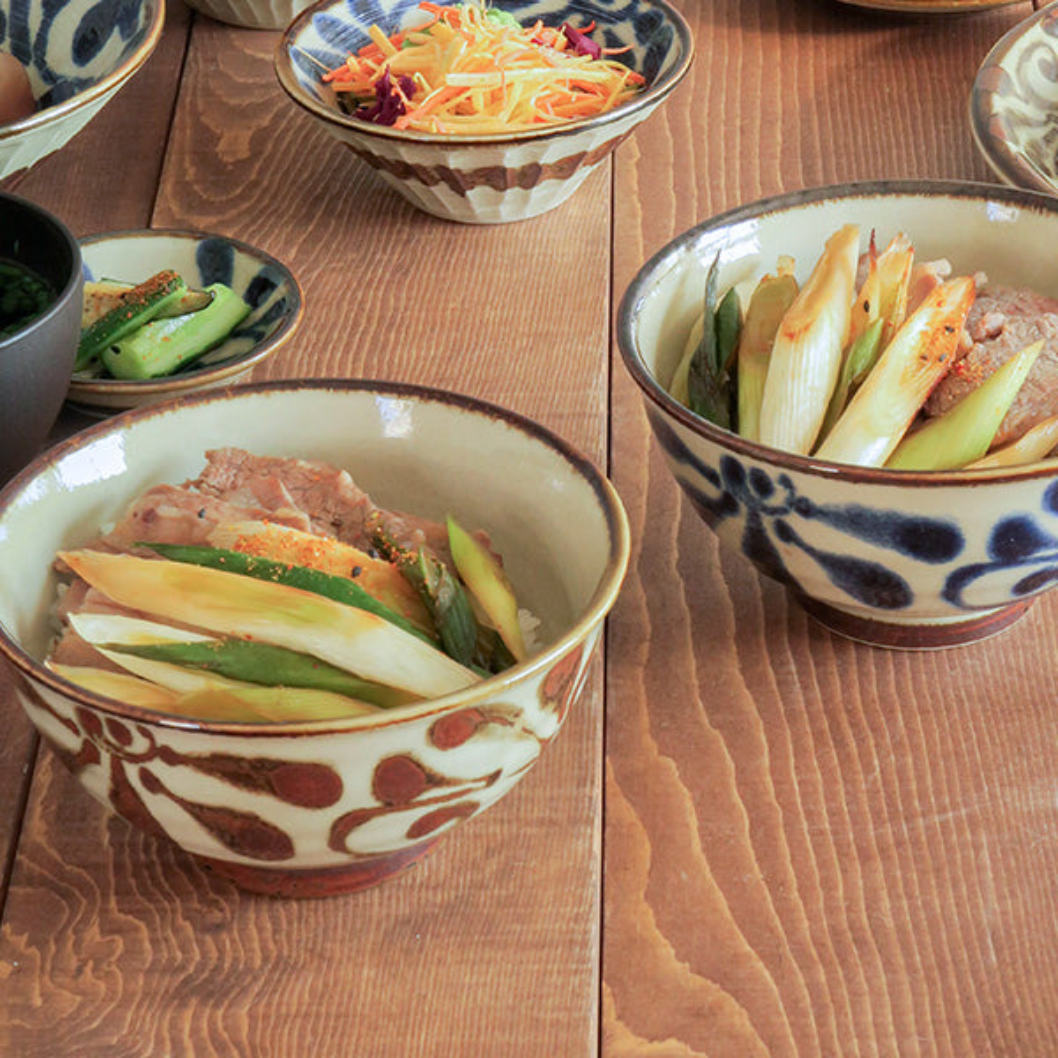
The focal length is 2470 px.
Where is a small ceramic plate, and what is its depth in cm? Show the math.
Location: (194, 272)
Endpoints: (74, 374), (297, 283)
Span in pixels = sqrt((297 - 74)^2 + (374 - 283)^2) = 241 px
True span: about 7.8 cm
Distance from the camera = focal length * true span / span in pixels = 2470 * 7.8 / 241 = 79.9 cm
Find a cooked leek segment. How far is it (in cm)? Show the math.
Location: (275, 618)
Endpoints: (60, 554), (476, 678)
Span in pixels = sqrt((476 - 60)^2 + (678 - 554)^2) = 434 px
True span: about 10.1 cm
Distance from the camera = focal length * true span / span in pixels = 2470 * 10.1 / 434 = 57.5 cm
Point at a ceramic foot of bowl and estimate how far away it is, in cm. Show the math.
Location: (318, 877)
Endpoints: (214, 871), (432, 847)
Span in pixels = sqrt((432 - 214)^2 + (871 - 847)^2) = 219 px
True span: about 5.3 cm
Distance from the camera = focal length * true span / span in pixels = 2470 * 5.3 / 219 = 59.8 cm
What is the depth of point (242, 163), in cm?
91.6
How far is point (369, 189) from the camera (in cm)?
89.5
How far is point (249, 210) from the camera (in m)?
0.886
